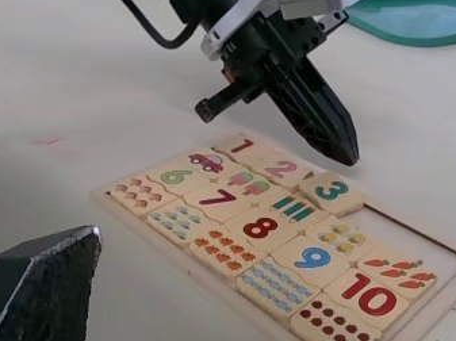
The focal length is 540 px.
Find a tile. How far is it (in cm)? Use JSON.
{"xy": [356, 290], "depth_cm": 26.7}
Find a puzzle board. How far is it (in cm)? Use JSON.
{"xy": [275, 232], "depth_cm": 30.1}
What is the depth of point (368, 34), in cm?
62.6
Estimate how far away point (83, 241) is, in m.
0.094
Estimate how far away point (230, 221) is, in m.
0.307
